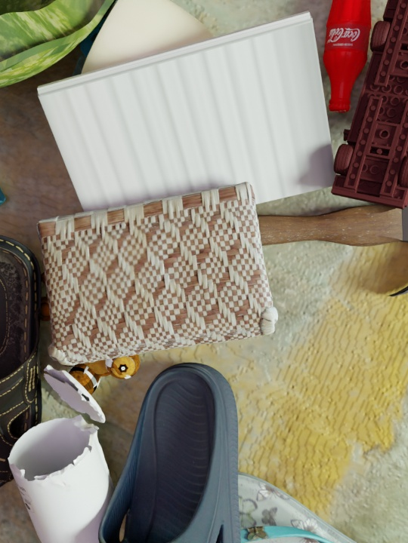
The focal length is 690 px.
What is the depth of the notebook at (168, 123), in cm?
55.0
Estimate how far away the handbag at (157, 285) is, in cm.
56.3
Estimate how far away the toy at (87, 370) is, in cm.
61.3
